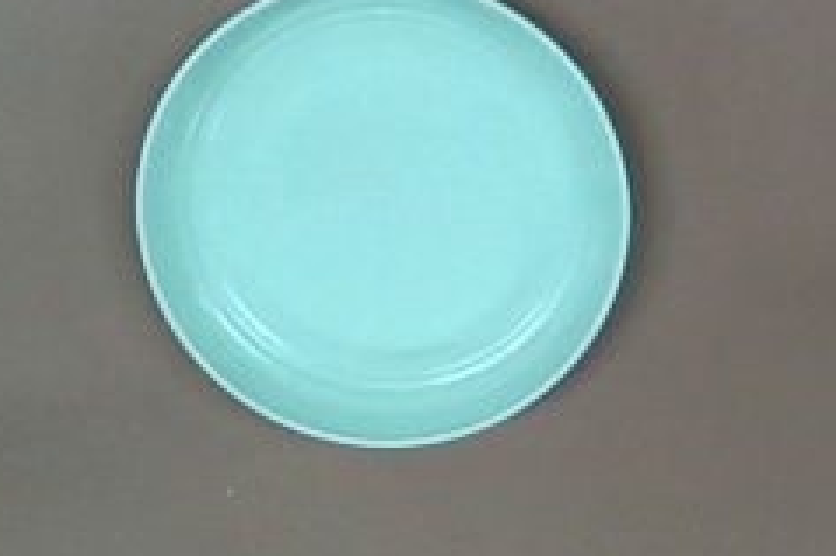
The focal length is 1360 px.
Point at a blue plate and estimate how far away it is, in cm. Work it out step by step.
Pixel: (379, 180)
Edge pixels: (138, 209), (627, 209)
Size in pixels = 627 - 138 = 489 px
True size ≈ 19.9 cm
Depth = focal length · true size / size in pixels = 1360 · 19.9 / 489 = 55.3 cm
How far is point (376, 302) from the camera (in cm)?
57.4
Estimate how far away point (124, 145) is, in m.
0.57
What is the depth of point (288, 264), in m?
0.57
